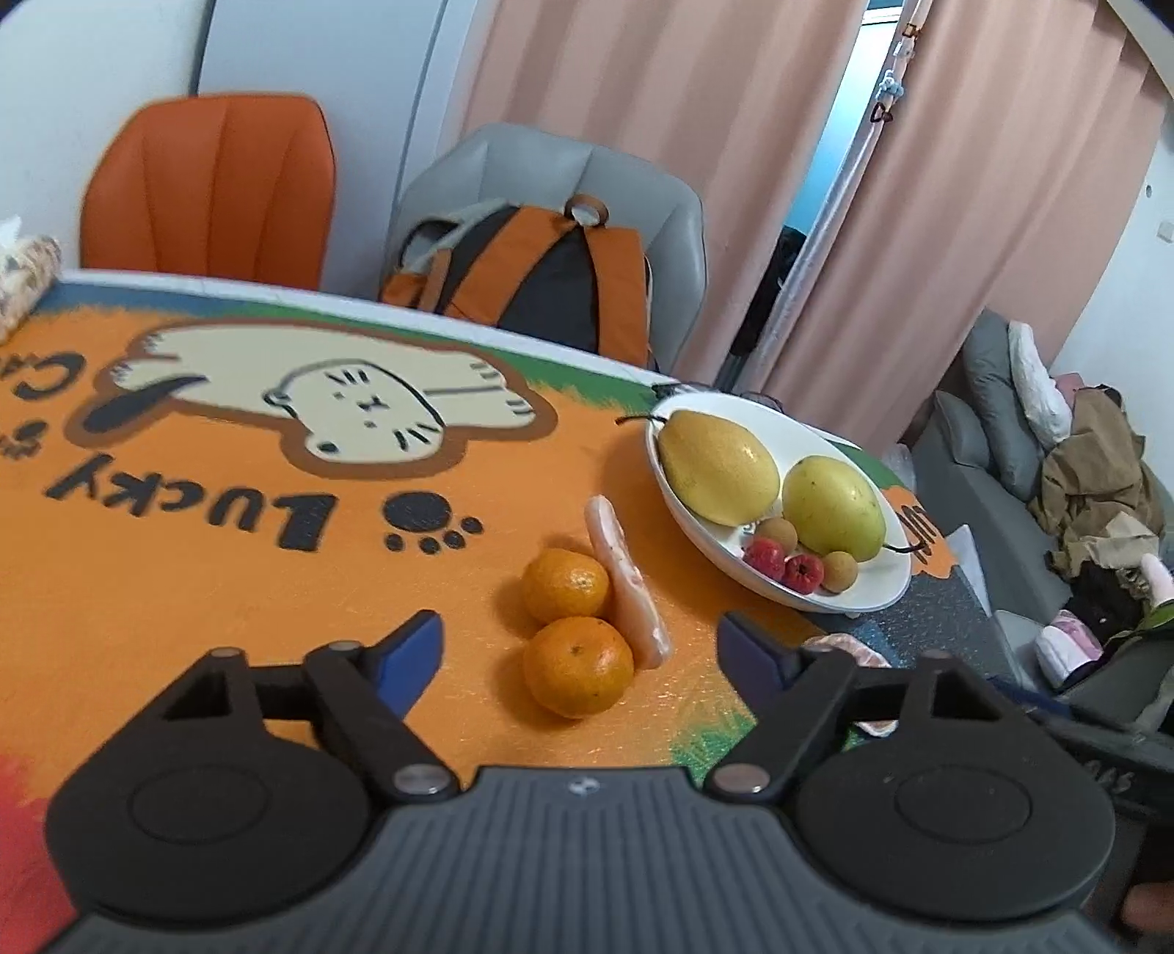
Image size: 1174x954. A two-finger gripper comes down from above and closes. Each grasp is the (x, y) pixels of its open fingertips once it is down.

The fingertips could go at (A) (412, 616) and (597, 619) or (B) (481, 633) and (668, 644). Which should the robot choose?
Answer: B

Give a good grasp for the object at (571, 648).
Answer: [[501, 582], [662, 685]]

